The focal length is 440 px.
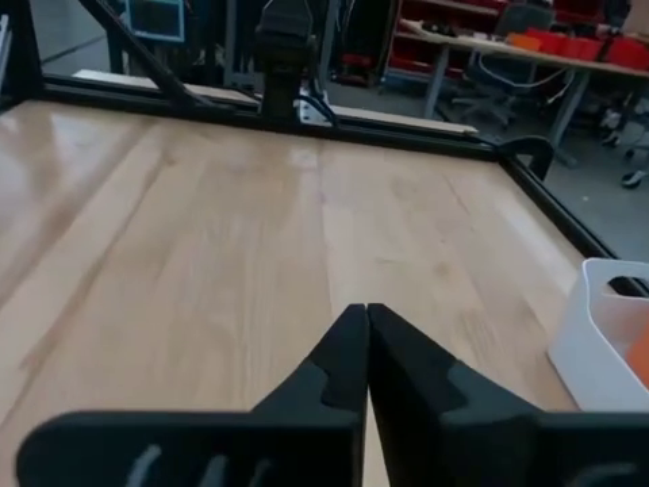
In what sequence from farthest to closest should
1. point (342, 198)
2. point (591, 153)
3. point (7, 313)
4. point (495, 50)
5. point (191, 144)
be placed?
1. point (591, 153)
2. point (495, 50)
3. point (191, 144)
4. point (342, 198)
5. point (7, 313)

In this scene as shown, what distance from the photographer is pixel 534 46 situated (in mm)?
2941

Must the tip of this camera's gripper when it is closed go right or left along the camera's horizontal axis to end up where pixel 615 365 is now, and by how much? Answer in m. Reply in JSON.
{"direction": "right", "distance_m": 0.174}

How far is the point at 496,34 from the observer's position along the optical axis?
3.27 metres

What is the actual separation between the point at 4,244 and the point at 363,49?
3.80 meters

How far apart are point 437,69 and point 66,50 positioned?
112.12 inches

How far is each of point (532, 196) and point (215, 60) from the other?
8.228ft

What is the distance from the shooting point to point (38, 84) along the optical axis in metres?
0.61

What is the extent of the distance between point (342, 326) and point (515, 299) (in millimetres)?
359

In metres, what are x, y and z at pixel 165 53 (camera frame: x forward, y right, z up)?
(2.508, -0.912, 1.089)

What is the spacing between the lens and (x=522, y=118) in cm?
387.9

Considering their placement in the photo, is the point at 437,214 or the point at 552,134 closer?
the point at 437,214

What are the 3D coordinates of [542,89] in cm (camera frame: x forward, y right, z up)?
(356.5, 176.6, 124.0)

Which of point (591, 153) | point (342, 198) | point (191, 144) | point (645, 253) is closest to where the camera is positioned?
point (342, 198)

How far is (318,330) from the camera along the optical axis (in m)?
0.33

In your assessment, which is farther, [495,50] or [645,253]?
[495,50]

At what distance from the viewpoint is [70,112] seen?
596 mm

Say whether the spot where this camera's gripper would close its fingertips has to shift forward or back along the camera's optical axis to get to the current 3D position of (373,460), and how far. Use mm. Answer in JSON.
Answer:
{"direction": "forward", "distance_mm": 140}

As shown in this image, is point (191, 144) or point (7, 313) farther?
point (191, 144)

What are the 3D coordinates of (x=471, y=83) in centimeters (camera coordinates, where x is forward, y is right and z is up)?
(356.3, 118.4, 129.2)

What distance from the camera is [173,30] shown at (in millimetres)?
2414

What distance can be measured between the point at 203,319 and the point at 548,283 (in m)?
0.33

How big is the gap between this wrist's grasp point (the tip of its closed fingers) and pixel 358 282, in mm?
280

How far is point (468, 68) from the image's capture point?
334.2 centimetres

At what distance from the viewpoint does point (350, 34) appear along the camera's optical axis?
369.9 centimetres

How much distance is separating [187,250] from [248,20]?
267.4 cm

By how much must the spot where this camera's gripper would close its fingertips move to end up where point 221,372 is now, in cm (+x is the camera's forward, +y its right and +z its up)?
(17.3, -7.6, -6.4)
